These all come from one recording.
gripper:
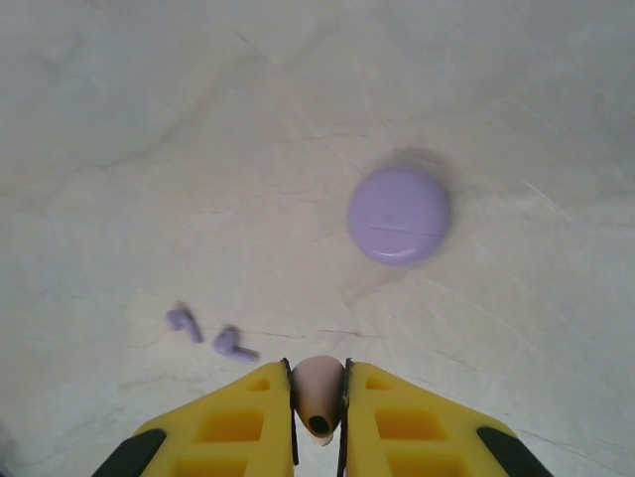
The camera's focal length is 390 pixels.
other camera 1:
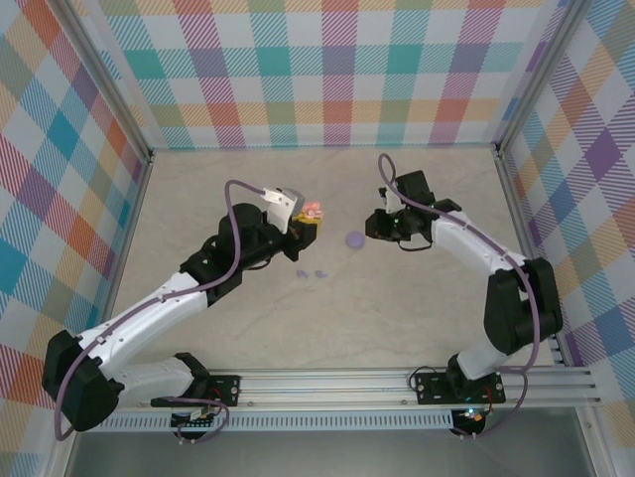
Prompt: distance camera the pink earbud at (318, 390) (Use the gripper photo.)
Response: Approximately 8.2 cm.

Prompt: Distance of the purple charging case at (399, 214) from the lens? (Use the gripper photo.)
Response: About 18.2 cm from the camera.

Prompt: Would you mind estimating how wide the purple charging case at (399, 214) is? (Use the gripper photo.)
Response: Around 4.9 cm across.

